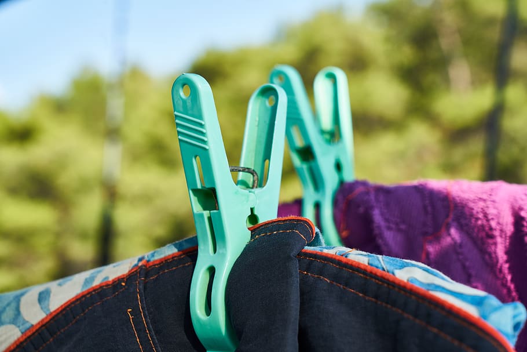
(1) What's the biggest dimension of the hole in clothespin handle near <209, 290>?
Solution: about 15 mm
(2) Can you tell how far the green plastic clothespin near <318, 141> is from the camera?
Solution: about 254 mm
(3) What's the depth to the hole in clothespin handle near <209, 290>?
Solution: about 197 mm
